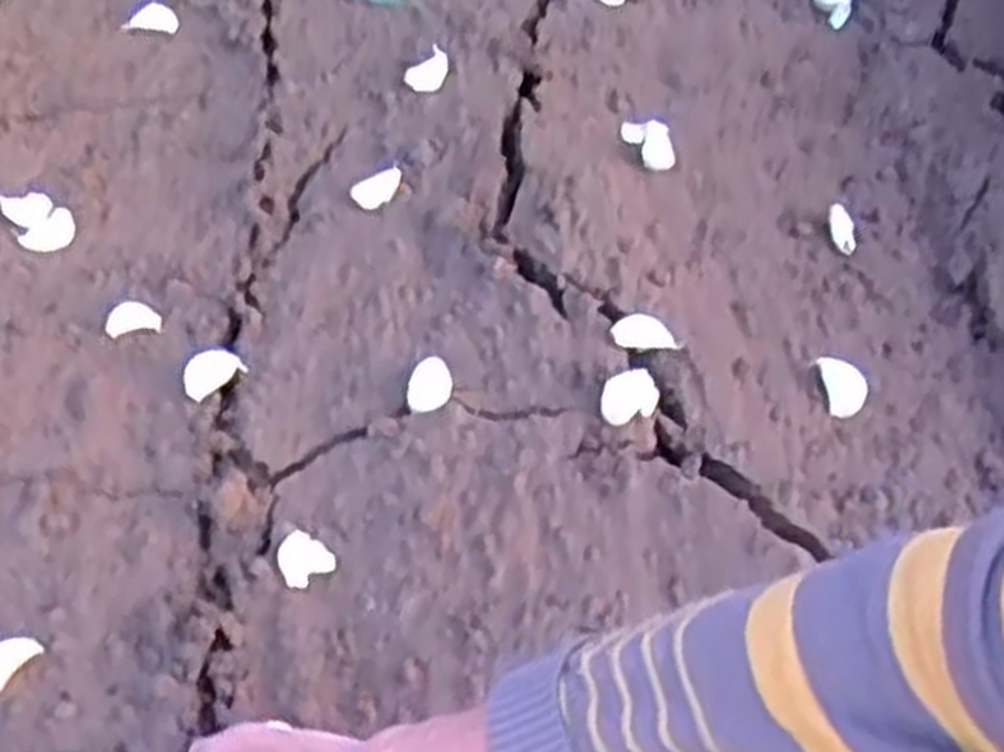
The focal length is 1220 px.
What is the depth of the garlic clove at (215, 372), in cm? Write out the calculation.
Endpoints: (184, 392), (239, 357)
Physical span ≈ 3.7 cm
Apparent span = √((239 − 184)² + (392 − 357)²) = 65 px
Depth = focal length × physical span ÷ apparent span = 1220 × 3.7 ÷ 65 = 69.4 cm
